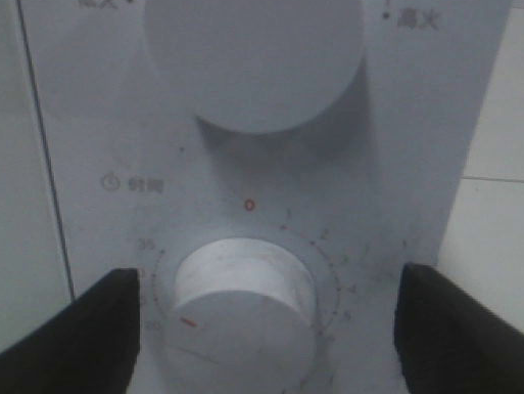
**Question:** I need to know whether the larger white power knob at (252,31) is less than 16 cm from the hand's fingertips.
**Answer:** yep

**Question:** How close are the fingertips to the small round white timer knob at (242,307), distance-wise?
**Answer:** The gap is 0.9 cm.

